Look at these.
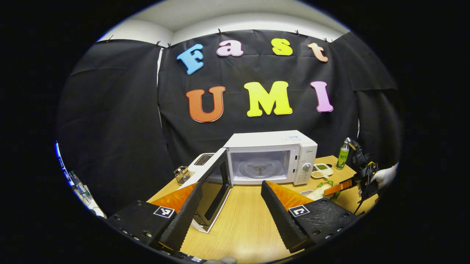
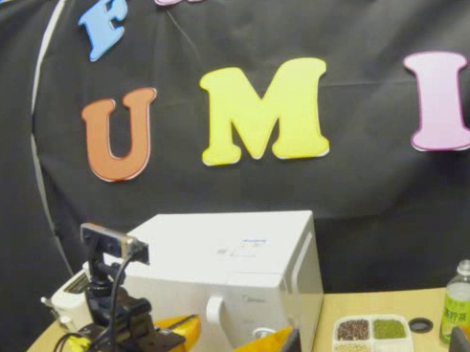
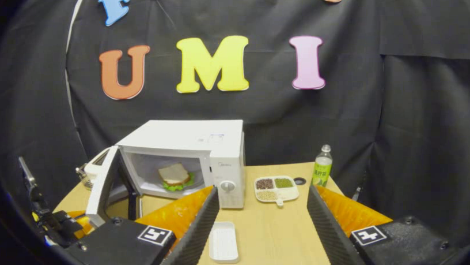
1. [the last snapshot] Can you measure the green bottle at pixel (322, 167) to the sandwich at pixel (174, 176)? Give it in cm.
The distance separating the green bottle at pixel (322, 167) and the sandwich at pixel (174, 176) is roughly 53.9cm.
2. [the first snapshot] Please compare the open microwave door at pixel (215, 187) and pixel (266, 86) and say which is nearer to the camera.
The nearer to the camera, of the open microwave door at pixel (215, 187) and pixel (266, 86), is the open microwave door at pixel (215, 187).
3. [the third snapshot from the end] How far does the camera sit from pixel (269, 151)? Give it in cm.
Pixel (269, 151) is at a depth of 43.8cm.
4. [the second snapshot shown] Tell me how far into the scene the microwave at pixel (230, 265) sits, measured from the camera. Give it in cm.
The microwave at pixel (230, 265) sits 46.3cm from the camera.
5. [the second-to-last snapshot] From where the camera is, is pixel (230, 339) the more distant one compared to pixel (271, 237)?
no
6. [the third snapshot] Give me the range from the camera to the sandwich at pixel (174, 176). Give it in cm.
Judging by eye, the sandwich at pixel (174, 176) is 64.7cm from the camera.
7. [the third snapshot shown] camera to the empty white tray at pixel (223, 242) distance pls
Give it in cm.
From where the picture was taken, the empty white tray at pixel (223, 242) is about 41.7cm away.
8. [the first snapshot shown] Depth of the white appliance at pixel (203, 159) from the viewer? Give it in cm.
The range from the camera to the white appliance at pixel (203, 159) is 55.6cm.
